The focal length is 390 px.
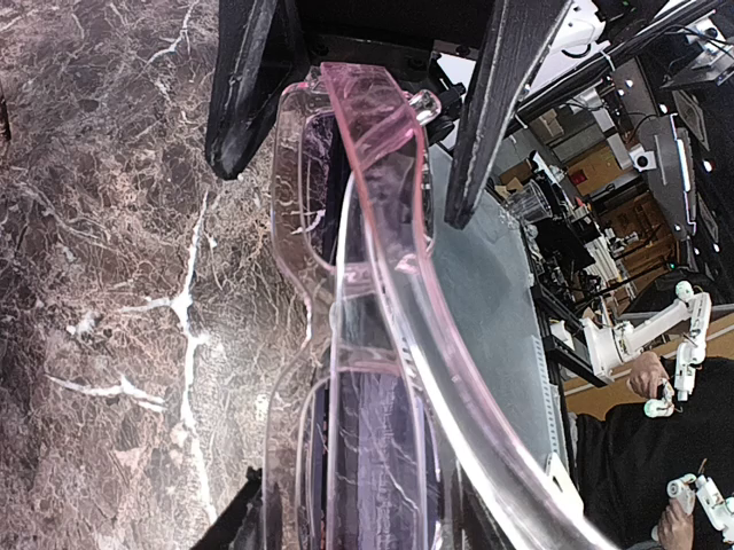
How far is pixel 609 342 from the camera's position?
0.807 meters

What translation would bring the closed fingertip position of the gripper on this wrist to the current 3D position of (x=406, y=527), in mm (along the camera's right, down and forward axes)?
(7, -6, -27)

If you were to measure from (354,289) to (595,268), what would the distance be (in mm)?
4313

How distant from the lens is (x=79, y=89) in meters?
0.233

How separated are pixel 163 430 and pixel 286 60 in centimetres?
20.2

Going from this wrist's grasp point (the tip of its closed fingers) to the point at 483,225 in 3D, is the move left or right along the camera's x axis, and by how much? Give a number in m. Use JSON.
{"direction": "right", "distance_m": 0.224}

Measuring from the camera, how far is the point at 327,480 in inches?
2.84

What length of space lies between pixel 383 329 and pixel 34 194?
0.243 m

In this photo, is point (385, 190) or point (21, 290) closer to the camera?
point (385, 190)

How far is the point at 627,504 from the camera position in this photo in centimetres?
61.9

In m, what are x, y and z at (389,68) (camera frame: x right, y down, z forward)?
(0.013, -0.083, 0.142)

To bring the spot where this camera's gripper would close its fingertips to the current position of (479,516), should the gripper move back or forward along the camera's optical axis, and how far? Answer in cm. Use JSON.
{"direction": "back", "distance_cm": 3.0}

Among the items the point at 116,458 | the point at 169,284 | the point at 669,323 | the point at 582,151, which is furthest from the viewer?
the point at 582,151

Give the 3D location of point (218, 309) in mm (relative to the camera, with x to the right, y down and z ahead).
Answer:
(-95, 23, 259)

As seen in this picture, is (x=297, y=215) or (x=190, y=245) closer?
(x=297, y=215)

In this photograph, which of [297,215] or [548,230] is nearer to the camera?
[297,215]

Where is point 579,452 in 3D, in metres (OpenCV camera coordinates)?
(0.512, 0.404, 0.746)

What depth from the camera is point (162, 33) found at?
0.321 metres

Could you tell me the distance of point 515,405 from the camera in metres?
0.495

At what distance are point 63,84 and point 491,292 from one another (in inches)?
23.37

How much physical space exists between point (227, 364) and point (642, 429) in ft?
2.944

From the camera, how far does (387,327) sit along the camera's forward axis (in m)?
0.086

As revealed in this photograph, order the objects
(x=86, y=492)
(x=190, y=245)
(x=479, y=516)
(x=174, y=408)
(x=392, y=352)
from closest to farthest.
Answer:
(x=479, y=516) → (x=392, y=352) → (x=86, y=492) → (x=174, y=408) → (x=190, y=245)

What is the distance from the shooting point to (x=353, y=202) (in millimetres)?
96

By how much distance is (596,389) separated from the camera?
88.5 centimetres

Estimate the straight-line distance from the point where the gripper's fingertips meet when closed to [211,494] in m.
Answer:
0.158

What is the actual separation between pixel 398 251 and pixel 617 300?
4704 mm
